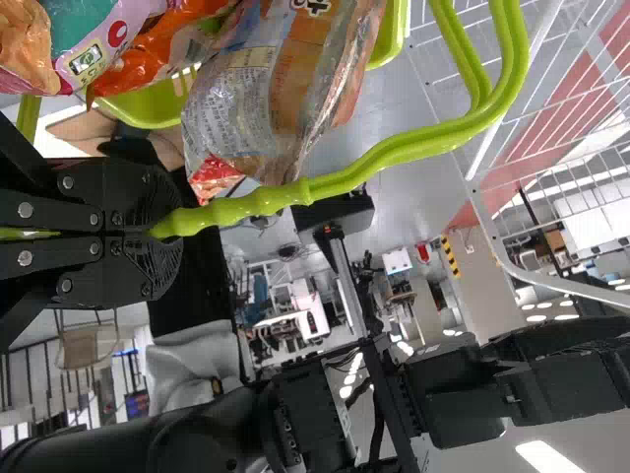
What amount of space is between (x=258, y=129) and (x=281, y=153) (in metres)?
0.02

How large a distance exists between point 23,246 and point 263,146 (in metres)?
0.10

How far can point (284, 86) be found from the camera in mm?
176

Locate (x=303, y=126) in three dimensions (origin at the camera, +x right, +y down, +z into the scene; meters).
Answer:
(-0.005, -0.046, 0.169)

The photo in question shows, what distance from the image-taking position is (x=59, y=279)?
0.399 ft

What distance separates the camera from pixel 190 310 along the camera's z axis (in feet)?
3.68

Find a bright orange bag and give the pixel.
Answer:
(157, 54)

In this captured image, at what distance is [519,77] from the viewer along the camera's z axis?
152 millimetres

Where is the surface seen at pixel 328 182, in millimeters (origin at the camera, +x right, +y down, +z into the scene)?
(6, -20, 155)

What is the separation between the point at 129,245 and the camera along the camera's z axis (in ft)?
0.49

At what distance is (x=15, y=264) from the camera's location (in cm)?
10.0

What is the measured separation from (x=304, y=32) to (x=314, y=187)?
86 mm

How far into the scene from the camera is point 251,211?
0.499ft

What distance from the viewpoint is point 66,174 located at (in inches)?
4.92

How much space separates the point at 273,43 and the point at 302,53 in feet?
0.06

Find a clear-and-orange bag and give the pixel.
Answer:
[285, 89]
